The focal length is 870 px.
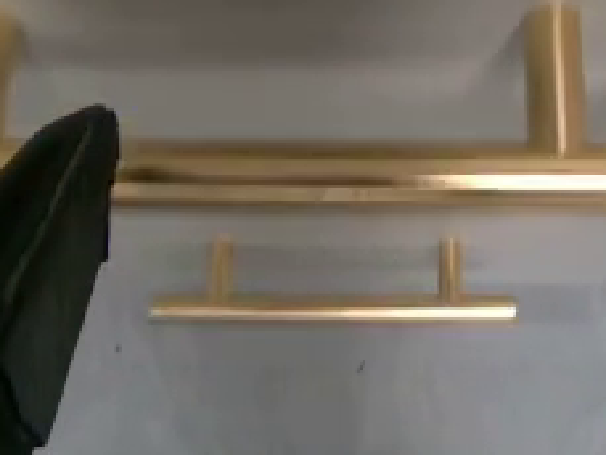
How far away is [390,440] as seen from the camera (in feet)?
1.795

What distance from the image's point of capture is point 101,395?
567 millimetres

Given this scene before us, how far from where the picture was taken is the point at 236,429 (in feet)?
1.823

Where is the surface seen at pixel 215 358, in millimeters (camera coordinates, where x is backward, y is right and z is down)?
(-567, -54, 82)

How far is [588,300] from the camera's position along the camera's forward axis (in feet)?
1.824

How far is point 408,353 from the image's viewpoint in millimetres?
559

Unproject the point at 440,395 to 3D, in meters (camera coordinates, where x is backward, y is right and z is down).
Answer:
(-0.552, 0.088, 0.106)

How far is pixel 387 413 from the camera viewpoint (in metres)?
0.552

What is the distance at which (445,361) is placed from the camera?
1.822 feet

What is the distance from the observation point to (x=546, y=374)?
54.9 centimetres

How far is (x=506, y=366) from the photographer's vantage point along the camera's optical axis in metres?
0.552
